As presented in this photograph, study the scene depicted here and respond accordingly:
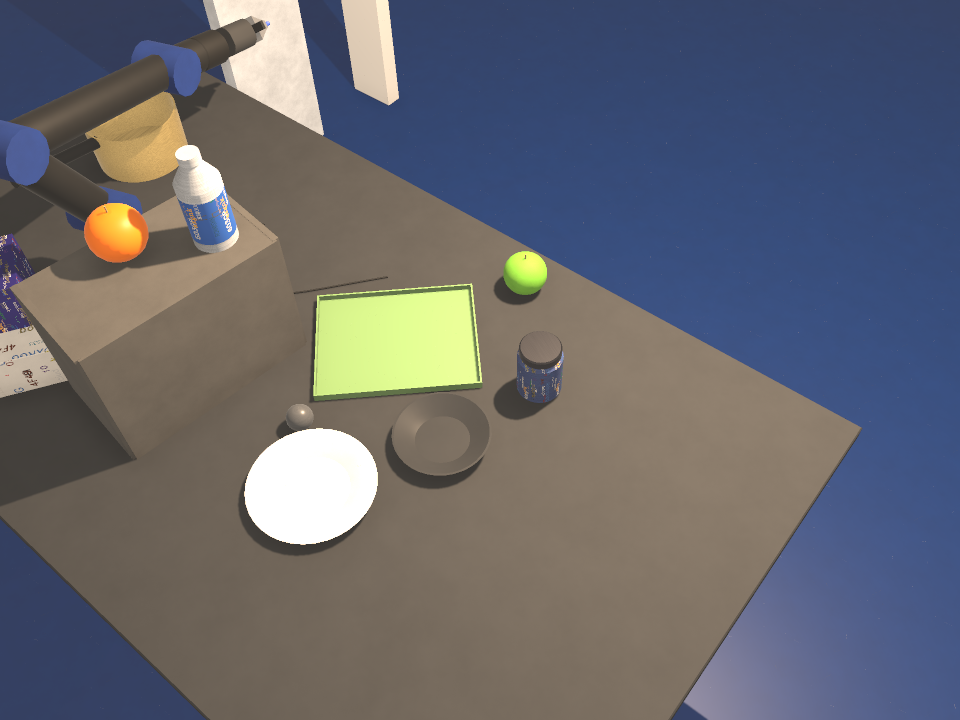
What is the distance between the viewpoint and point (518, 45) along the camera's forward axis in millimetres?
3419

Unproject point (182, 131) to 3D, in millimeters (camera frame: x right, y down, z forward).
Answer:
(-557, -428, 1718)

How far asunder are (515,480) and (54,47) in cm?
307.9

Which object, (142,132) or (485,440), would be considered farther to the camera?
(142,132)

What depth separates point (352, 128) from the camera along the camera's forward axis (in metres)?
3.139

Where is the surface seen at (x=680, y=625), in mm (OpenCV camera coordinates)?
(251, 333, 1149)

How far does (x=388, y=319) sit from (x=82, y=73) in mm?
2522

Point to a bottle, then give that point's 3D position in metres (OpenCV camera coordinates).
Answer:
(204, 202), at (-0.356, -0.204, 1.186)

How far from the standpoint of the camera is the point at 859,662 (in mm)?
1968

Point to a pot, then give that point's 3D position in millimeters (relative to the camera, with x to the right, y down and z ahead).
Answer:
(137,152), at (-614, -372, 1644)

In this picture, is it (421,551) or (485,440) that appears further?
(485,440)

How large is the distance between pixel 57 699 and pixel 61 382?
92.2 cm

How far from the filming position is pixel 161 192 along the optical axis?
1.677 metres

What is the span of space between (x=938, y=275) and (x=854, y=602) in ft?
3.626

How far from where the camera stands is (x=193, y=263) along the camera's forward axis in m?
1.243

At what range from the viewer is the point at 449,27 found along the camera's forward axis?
11.497 ft

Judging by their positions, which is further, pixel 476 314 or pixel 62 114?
pixel 476 314

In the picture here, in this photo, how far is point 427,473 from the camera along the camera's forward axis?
126.9cm

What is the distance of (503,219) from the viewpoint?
2.843 meters
